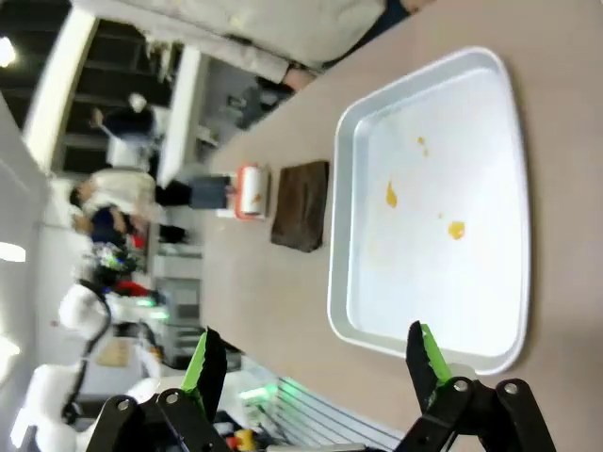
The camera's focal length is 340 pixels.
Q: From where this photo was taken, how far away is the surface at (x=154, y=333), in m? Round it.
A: 2.30 m.
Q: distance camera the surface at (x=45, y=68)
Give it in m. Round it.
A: 4.12 m.
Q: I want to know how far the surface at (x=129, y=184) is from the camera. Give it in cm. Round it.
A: 230 cm.
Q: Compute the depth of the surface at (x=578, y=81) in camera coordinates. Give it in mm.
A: 233 mm.
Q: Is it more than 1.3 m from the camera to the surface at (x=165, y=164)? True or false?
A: True.
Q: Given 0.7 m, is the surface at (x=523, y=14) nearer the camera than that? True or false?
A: True.
